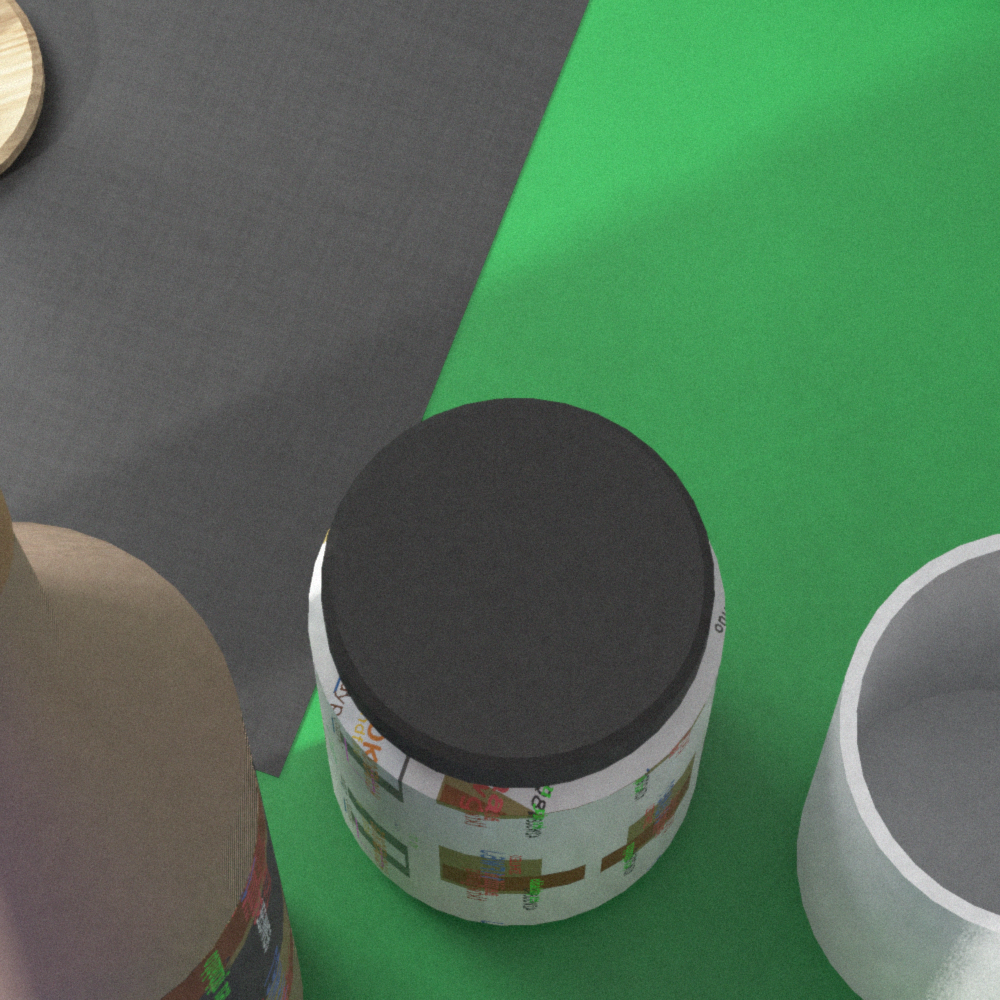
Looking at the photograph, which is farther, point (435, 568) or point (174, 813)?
point (435, 568)

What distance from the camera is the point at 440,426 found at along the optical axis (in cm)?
64.7

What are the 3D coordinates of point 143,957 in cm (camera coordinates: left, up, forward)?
(5.4, -6.9, 54.6)

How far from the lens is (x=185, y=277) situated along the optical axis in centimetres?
77.9

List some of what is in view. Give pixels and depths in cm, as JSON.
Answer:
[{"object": "jar", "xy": [516, 658], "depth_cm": 63.2}]

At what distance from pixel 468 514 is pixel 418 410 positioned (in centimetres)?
13.0

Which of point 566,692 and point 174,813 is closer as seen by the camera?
point 174,813

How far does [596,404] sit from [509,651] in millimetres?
146

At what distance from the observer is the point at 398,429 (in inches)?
30.21

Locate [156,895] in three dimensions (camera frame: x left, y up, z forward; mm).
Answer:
(51, -59, 536)

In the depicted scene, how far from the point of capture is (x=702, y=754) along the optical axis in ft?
2.440

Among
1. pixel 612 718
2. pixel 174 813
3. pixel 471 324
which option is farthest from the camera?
pixel 471 324

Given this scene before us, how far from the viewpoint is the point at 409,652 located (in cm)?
63.3

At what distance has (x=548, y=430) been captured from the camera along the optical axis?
647 mm

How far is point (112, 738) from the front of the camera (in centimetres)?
51.5

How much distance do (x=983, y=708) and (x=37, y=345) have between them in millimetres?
215

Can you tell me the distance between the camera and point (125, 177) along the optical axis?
787mm

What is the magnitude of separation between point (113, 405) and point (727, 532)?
133 mm
